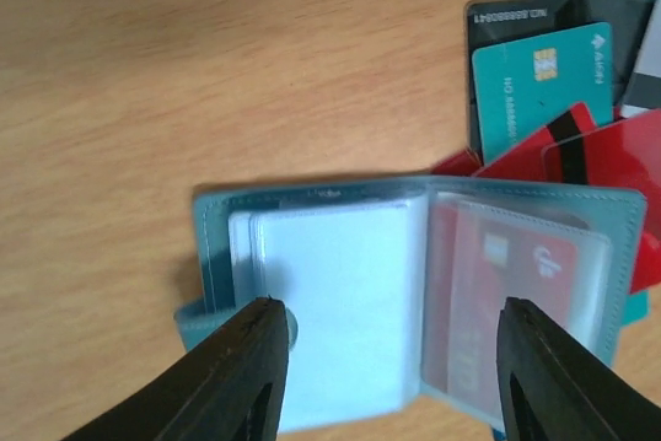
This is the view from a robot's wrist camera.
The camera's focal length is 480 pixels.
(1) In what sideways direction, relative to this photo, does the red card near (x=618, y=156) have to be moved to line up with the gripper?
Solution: Left.
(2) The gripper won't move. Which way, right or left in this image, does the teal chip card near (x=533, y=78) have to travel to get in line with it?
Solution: Left.
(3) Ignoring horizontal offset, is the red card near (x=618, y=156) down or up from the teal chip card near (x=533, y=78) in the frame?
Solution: Down.
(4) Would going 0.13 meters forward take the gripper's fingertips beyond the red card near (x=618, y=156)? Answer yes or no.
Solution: Yes.
